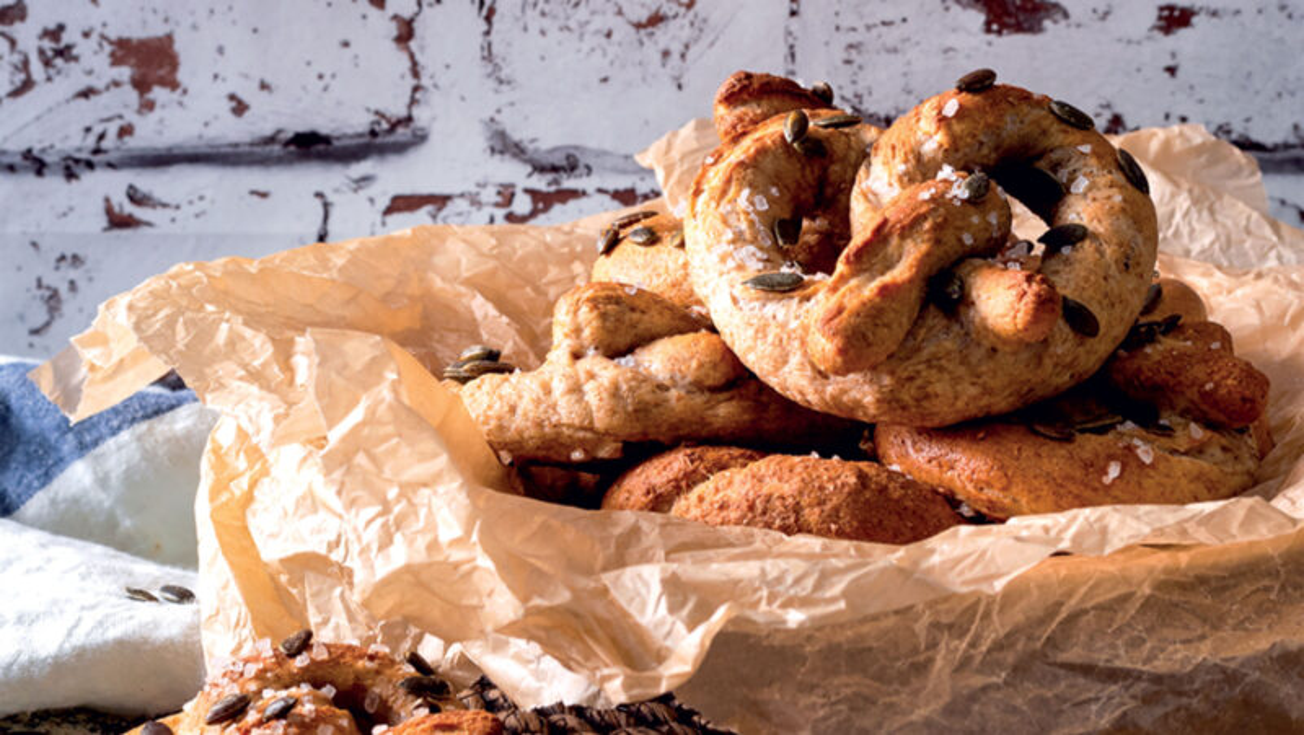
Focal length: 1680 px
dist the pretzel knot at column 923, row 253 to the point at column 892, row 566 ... 79 millimetres
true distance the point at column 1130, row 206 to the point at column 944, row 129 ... 48 millimetres
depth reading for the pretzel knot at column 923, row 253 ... 386 millimetres
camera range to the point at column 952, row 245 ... 392 millimetres
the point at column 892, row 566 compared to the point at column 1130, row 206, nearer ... the point at column 892, row 566
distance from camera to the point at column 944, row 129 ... 411 millimetres
